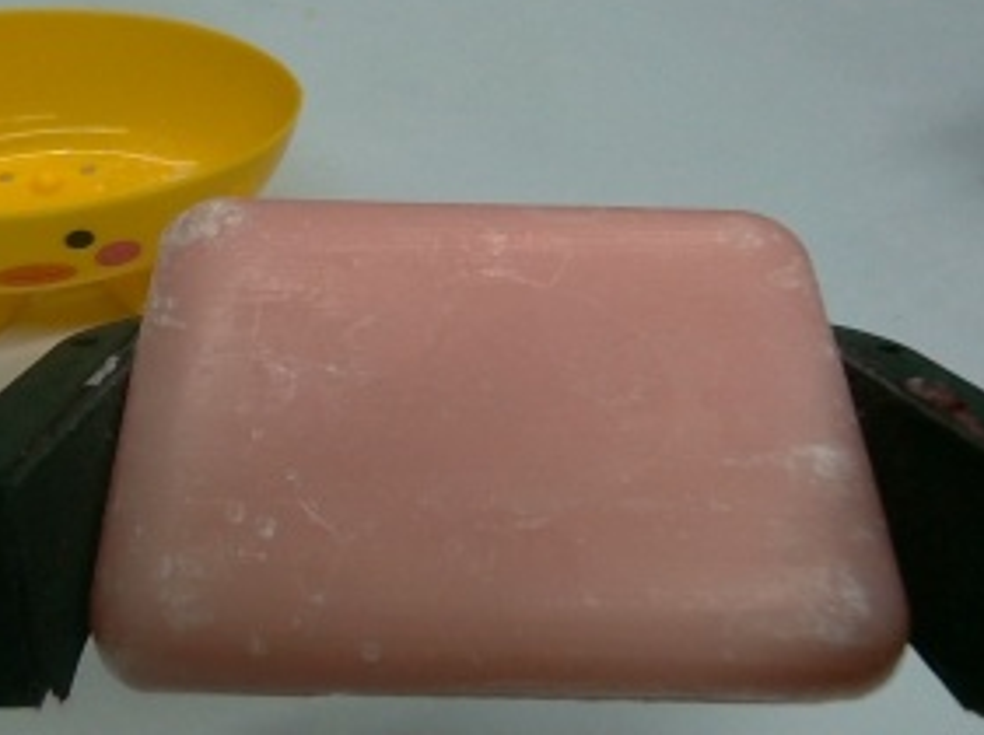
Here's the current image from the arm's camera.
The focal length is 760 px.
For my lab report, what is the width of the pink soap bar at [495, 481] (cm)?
5.0
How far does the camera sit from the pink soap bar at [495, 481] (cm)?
7.2
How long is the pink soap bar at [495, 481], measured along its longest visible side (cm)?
7.3
